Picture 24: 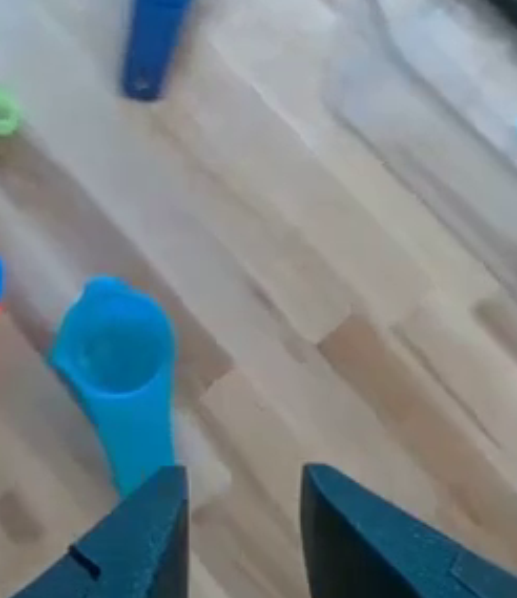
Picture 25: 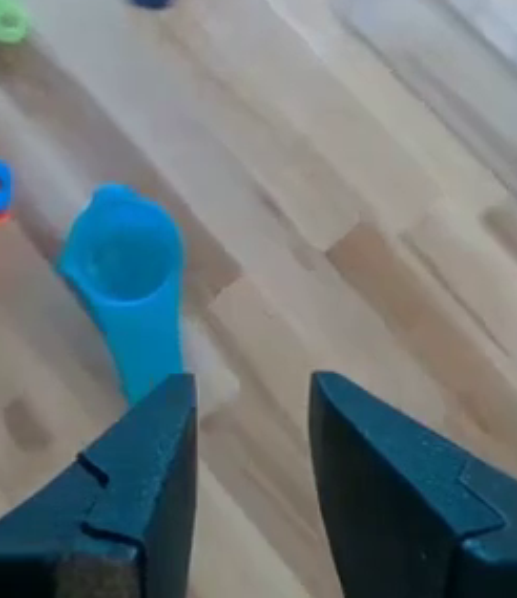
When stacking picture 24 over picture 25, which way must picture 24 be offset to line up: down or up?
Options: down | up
up
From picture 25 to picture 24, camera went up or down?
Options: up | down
up
